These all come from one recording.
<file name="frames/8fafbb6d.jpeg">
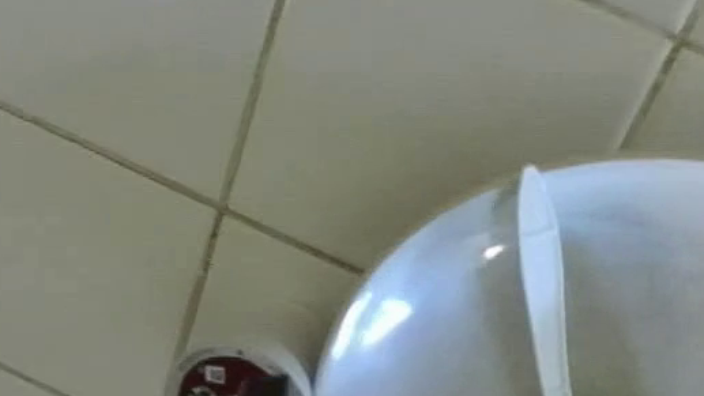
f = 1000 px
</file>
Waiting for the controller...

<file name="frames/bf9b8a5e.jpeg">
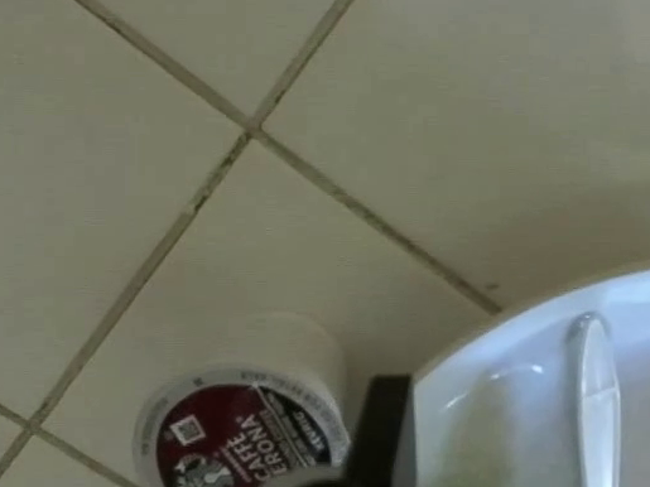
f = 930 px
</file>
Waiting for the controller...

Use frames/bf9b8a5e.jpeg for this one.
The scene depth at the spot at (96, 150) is 25.0cm.
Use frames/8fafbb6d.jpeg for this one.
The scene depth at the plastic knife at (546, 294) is 31.4cm.
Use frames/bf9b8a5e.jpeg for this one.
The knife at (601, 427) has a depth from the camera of 23.7cm.
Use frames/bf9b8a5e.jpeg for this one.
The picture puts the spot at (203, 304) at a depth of 26.1cm.
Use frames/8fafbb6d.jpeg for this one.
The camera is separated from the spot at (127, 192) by 35.9cm.
